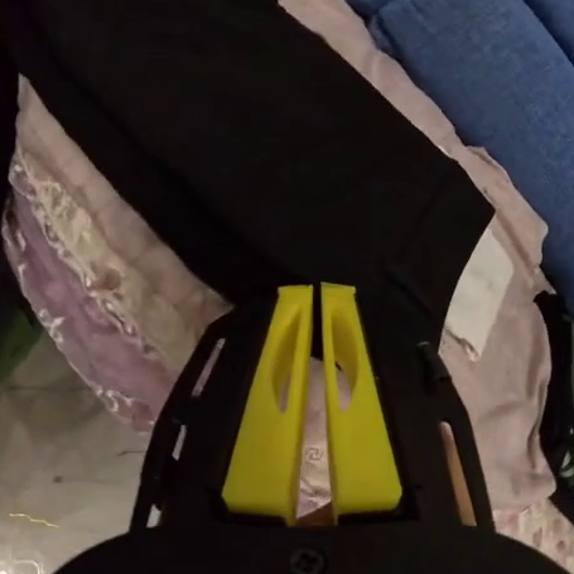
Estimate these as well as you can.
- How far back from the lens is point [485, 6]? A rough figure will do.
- Roughly 0.71 meters.
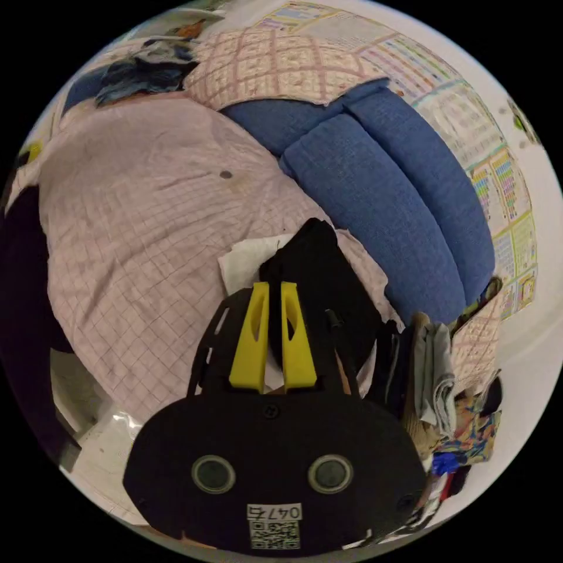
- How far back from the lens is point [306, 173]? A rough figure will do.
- Roughly 0.64 meters.
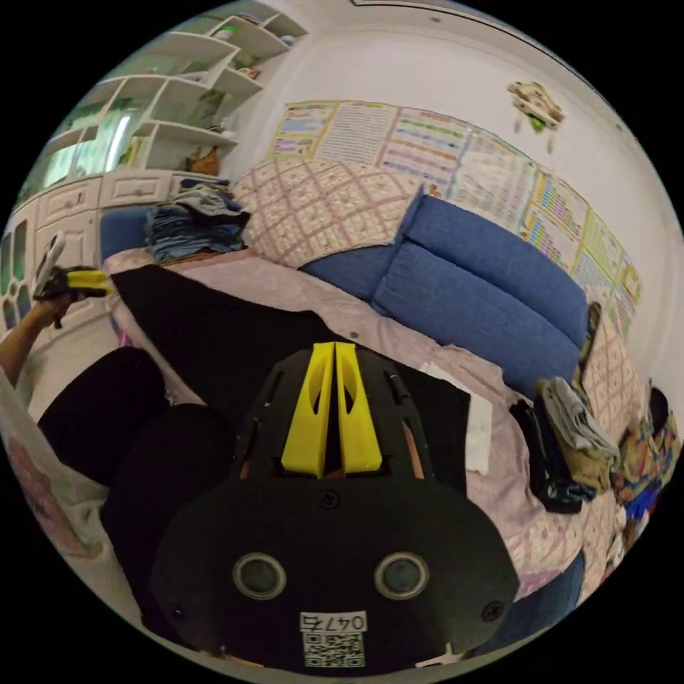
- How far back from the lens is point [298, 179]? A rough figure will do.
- Roughly 1.08 meters.
